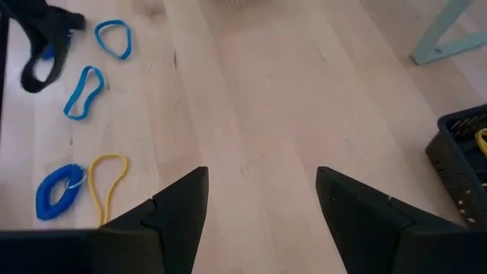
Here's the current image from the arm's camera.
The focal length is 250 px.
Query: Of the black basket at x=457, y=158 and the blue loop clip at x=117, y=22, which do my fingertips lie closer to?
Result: black basket
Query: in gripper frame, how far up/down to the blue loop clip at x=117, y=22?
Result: 8.3 cm up
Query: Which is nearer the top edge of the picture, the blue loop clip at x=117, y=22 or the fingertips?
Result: the blue loop clip at x=117, y=22
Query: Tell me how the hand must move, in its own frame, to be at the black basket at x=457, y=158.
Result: 14.9 cm right, then 2.4 cm down, then 6.9 cm forward
